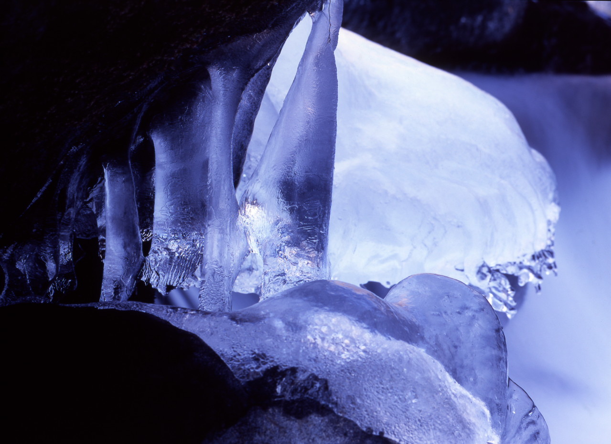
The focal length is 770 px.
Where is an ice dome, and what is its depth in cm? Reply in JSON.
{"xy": [424, 174], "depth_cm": 81.8}
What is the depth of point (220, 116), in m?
0.536
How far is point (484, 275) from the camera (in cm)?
76.2
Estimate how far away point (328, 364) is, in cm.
45.9
